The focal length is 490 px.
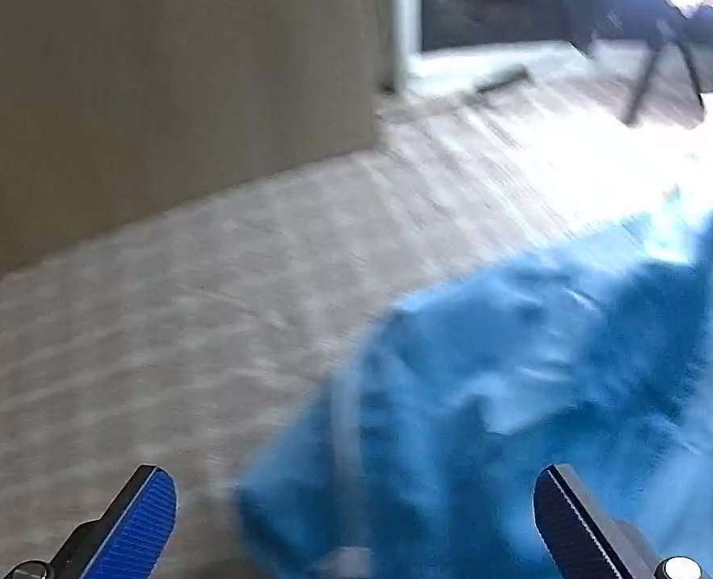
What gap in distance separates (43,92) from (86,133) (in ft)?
0.189

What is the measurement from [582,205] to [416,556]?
0.336 metres

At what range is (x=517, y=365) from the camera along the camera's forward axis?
0.771 feet

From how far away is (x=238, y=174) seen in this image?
0.446 meters

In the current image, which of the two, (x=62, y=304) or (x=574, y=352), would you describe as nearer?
(x=574, y=352)

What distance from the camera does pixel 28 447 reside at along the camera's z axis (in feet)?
0.958

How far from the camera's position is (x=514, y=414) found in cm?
21.8

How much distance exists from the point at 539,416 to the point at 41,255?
1.521 ft

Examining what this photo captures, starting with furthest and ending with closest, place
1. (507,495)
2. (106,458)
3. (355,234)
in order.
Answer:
(355,234), (106,458), (507,495)

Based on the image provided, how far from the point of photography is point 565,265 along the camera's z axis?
269 mm

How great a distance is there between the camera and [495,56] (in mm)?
592

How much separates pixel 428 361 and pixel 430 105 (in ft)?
1.242

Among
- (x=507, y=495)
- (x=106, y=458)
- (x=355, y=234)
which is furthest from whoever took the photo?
(x=355, y=234)

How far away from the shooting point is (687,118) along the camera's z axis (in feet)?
1.676

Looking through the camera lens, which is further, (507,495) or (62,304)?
(62,304)

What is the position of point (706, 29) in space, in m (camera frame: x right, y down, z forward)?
(0.625, -0.487, 0.633)

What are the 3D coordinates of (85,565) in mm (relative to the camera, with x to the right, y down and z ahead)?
(-47, 46, 65)

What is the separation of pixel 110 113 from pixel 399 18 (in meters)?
0.318

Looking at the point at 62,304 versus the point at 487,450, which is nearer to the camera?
the point at 487,450

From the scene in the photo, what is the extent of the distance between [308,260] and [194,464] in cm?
17.7

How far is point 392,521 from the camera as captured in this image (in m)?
0.193

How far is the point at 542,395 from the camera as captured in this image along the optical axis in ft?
0.741

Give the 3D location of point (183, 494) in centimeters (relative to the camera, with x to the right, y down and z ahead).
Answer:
(-10.5, 12.2, 26.7)
